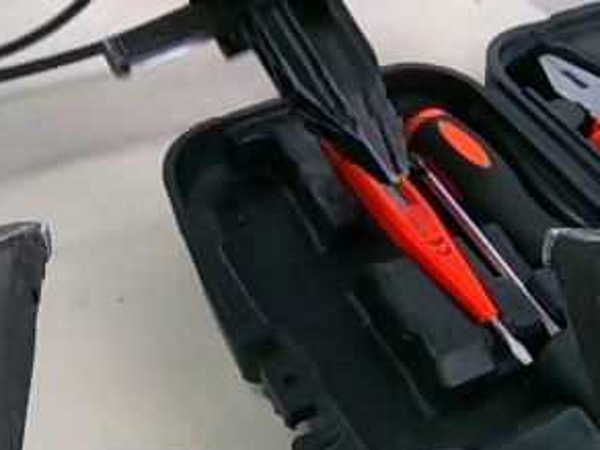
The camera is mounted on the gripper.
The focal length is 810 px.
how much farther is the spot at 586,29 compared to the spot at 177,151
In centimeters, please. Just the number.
7.5
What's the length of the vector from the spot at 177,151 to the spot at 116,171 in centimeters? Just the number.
4.7
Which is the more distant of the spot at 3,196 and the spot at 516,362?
spot at 3,196
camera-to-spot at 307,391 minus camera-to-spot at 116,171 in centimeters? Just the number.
-10.1
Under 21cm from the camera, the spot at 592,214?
no
